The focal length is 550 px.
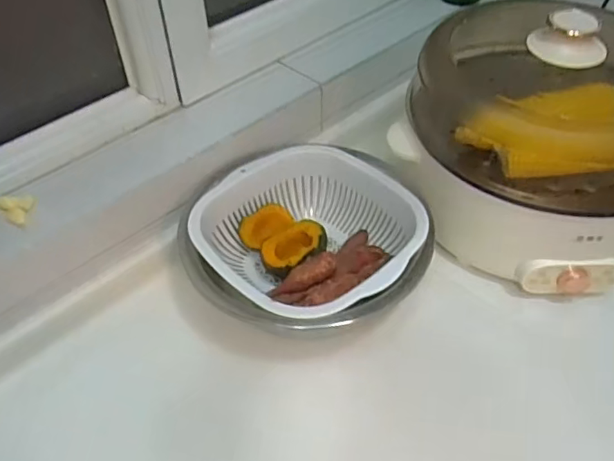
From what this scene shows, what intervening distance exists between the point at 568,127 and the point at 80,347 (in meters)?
0.625

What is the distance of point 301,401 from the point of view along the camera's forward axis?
0.661 m

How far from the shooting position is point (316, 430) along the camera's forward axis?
643 mm

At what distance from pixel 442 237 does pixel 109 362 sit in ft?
1.502

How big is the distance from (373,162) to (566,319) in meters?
0.309

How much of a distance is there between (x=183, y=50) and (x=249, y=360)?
0.402 metres

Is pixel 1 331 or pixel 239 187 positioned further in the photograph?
pixel 239 187

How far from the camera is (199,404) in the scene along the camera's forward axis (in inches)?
26.59

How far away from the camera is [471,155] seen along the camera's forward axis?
2.170ft

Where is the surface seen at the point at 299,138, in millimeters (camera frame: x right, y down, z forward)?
(-12, -135, 818)

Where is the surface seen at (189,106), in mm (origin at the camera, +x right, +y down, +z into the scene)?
(-161, -170, 758)

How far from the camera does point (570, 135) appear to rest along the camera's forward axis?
24.82 inches

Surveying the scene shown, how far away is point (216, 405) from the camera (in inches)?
26.58

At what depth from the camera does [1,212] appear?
23.97 inches

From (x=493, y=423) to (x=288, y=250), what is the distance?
298 millimetres

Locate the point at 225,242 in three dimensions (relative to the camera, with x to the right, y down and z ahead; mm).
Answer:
(-105, 15, 707)

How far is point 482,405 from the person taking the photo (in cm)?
61.3

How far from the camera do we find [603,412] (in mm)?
657

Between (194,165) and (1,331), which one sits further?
(194,165)

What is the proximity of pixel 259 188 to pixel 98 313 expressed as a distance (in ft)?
0.831
